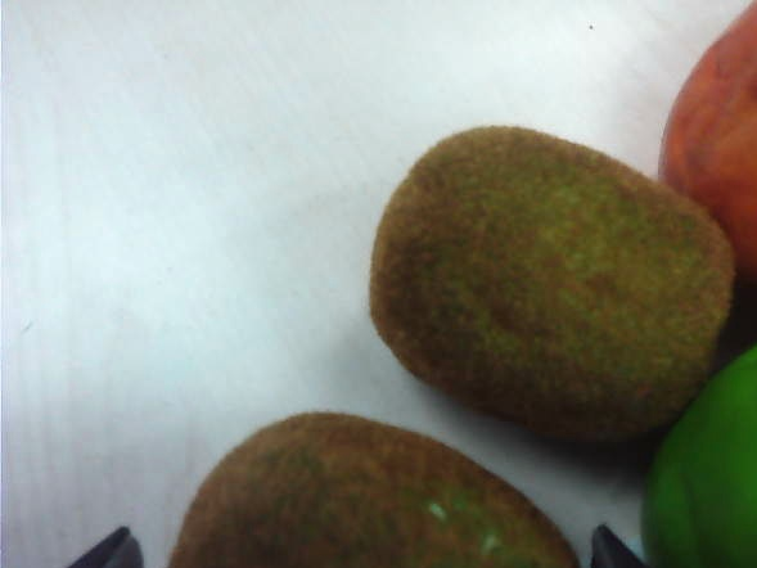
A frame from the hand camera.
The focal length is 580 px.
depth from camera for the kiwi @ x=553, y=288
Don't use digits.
ten centimetres

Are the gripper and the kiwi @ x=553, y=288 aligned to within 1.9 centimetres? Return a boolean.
false

